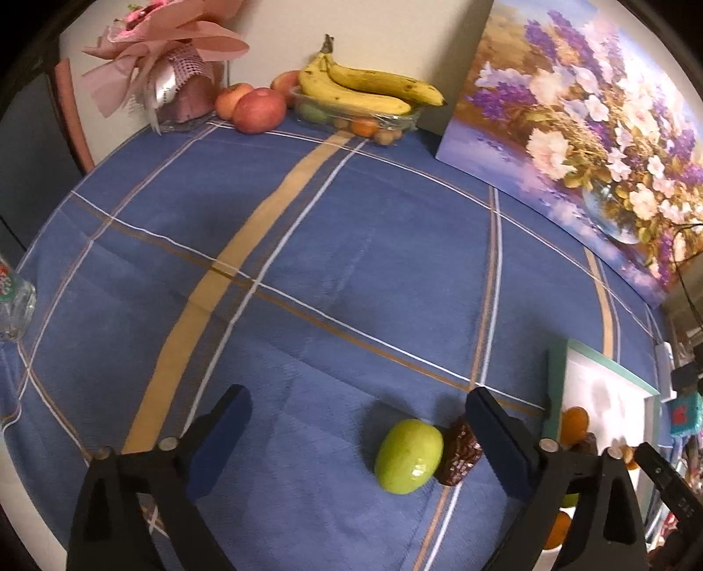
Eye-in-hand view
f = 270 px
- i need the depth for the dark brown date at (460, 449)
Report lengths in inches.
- 6.0 in.
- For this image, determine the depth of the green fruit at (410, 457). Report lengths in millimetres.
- 135 mm.
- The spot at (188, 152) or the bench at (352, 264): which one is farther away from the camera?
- The spot at (188, 152).
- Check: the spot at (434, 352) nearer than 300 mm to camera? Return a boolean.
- True
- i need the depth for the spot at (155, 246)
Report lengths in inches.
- 8.0 in.
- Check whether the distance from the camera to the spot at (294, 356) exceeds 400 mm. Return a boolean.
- False
